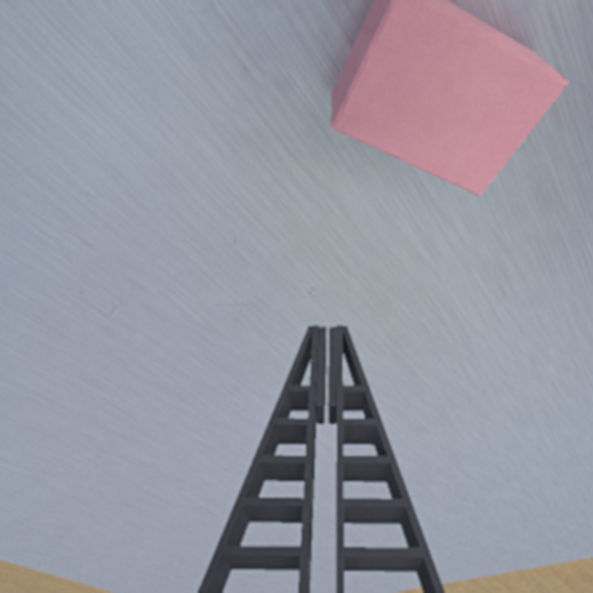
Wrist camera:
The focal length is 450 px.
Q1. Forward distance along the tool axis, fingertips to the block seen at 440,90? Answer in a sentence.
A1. The forward distance from the fingertips along the approach axis to the block seen at 440,90 is 5.8 cm.

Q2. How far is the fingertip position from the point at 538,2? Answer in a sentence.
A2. The separation between the fingertips and the point at 538,2 measures 13.4 cm.

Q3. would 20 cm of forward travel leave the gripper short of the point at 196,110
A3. No.

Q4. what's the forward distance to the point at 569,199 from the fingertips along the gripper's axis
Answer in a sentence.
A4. The forward offset of the point at 569,199 from the gripper's fingertips along the gripper's axis is 9.0 cm.

